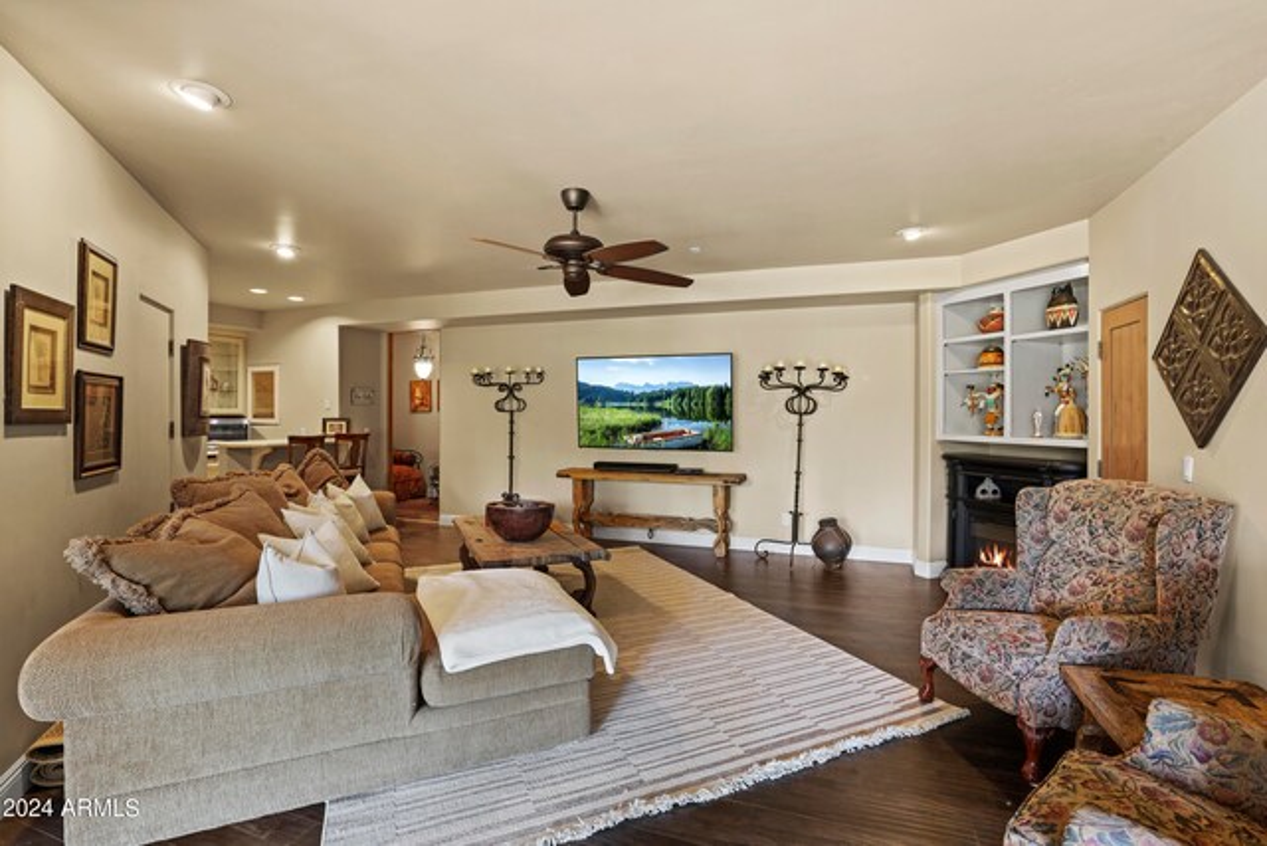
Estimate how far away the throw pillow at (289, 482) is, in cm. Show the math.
Edges: (278, 465), (306, 506)
True size ≈ 30.9 cm
Apparent size = √((306 − 278)² + (506 − 465)²) = 50 px
Focal length ≈ 620 px
Distance = focal length × true size ÷ apparent size = 620 × 30.9 ÷ 50 = 383.2 cm
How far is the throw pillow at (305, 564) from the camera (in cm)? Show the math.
Edges: (254, 583), (343, 583)
True size ≈ 31.5 cm
Apparent size = 343 − 254 = 89 px
Distance = focal length × true size ÷ apparent size = 620 × 31.5 ÷ 89 = 219.4 cm
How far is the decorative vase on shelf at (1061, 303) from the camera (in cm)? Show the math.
Edges: (1061, 284), (1061, 329)
True size ≈ 30.6 cm
Apparent size = 329 − 284 = 45 px
Distance = focal length × true size ÷ apparent size = 620 × 30.6 ÷ 45 = 421.6 cm
